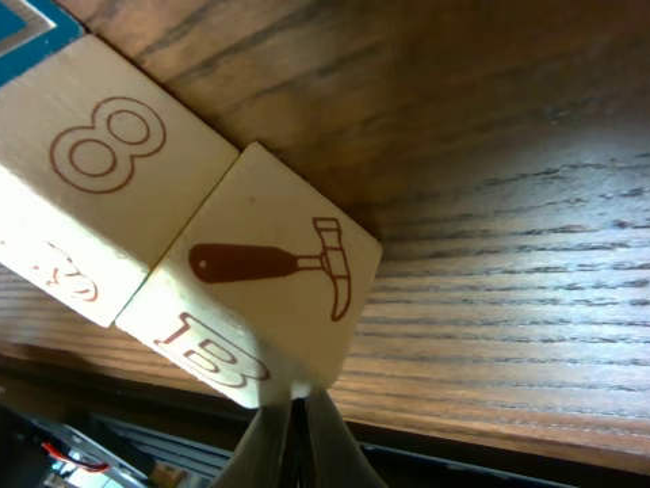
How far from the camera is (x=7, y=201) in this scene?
0.193ft

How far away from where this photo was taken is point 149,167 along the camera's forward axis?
0.066 metres

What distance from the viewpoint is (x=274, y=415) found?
7.4 centimetres

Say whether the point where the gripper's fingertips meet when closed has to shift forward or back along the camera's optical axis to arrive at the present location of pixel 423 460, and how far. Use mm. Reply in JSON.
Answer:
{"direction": "forward", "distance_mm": 42}

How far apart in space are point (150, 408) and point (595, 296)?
19.0cm

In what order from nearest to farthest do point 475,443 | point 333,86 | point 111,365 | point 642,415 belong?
point 333,86 → point 642,415 → point 475,443 → point 111,365

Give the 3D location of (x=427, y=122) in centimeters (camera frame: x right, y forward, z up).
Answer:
(1.4, 6.2, 1.7)

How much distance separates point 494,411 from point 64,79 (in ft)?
0.380

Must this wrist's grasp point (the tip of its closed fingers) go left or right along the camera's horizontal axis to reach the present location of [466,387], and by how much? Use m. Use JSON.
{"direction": "right", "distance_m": 0.041}

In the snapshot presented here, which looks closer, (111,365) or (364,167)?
(364,167)

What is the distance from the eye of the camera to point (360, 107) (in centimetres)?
6.4

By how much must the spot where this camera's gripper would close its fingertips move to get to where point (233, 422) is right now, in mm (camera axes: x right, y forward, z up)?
(-30, 81, -38)

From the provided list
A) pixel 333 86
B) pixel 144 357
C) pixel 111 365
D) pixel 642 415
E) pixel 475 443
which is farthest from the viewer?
pixel 111 365

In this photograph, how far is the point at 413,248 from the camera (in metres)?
0.081

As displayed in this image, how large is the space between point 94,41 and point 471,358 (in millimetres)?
96

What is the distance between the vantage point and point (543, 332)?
0.085 m

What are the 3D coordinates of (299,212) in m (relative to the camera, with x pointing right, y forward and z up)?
(-0.004, 0.075, 0.005)

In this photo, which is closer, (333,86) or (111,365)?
(333,86)

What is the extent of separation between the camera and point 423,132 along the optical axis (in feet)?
0.208

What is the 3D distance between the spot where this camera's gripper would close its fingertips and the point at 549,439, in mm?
67

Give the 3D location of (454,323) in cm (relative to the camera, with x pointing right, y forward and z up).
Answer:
(2.6, 9.2, -1.6)

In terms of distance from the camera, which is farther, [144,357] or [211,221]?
[144,357]

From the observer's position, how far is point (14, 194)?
58mm

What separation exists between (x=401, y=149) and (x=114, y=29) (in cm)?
4.9

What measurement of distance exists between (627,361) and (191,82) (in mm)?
92

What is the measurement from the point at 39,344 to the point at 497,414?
0.230 m

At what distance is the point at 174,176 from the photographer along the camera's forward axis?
68 millimetres
